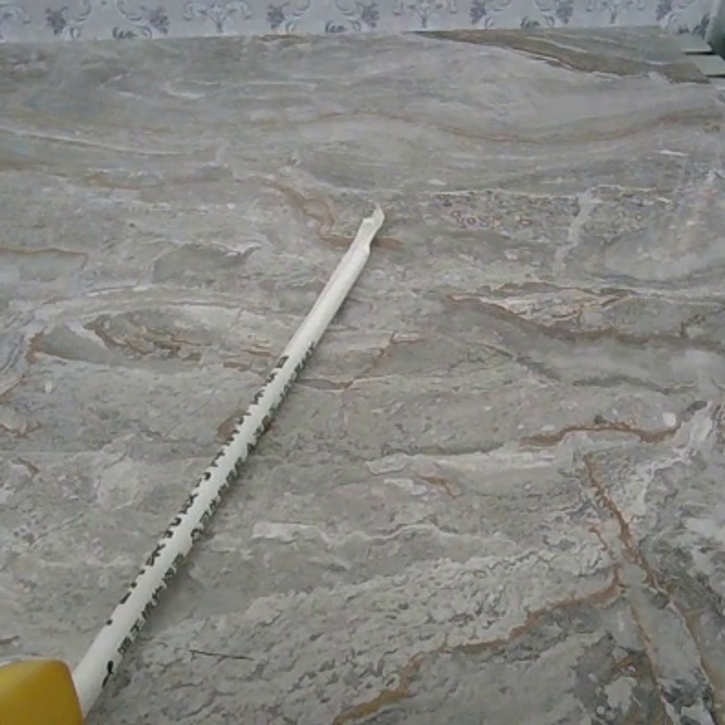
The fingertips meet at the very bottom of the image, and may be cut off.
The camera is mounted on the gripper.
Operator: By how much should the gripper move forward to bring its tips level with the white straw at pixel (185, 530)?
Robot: roughly 79mm
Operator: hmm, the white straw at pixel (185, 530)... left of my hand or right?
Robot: left
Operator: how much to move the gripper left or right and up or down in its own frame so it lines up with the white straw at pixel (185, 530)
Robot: 60mm to the left, 27mm down
